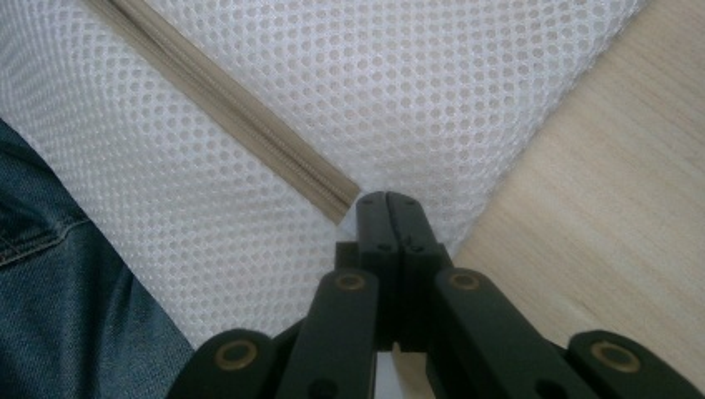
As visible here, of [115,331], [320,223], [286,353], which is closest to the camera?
[286,353]

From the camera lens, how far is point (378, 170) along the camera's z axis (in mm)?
100

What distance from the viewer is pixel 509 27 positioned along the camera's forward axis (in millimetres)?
105

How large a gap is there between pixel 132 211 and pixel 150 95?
40 millimetres

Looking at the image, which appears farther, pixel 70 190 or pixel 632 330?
pixel 70 190

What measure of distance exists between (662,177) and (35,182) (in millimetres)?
287

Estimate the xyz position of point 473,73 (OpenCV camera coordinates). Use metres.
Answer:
(0.036, -0.037, 0.106)

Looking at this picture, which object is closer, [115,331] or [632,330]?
[632,330]

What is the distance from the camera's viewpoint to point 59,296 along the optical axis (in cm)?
18.4

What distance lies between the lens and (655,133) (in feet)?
0.333

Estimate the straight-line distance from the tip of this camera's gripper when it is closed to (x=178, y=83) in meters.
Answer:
0.081

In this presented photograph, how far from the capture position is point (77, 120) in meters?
0.129

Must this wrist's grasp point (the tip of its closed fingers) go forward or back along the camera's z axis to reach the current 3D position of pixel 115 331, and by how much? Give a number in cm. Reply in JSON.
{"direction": "forward", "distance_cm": 6.5}

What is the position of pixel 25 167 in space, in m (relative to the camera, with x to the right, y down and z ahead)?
(-0.186, -0.018, 0.205)

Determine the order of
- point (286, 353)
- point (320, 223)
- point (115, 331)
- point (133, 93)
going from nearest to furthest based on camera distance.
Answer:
point (286, 353)
point (320, 223)
point (133, 93)
point (115, 331)

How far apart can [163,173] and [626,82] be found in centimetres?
14.2

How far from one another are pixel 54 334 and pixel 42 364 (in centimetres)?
1.4

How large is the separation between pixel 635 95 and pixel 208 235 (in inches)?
5.00

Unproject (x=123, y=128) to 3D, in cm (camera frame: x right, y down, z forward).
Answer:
(-7.7, -2.4, 12.2)

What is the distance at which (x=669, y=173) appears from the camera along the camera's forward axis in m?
0.101

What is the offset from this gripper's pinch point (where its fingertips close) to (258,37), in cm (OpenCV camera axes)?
(-3.9, -5.9, 0.4)

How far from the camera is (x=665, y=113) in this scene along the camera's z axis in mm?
101

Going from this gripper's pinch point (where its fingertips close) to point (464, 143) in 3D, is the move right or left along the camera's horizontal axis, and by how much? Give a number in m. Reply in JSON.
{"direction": "right", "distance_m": 0.024}

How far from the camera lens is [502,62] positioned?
0.105m

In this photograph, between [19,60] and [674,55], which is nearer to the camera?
[674,55]

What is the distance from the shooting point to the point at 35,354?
0.175 meters
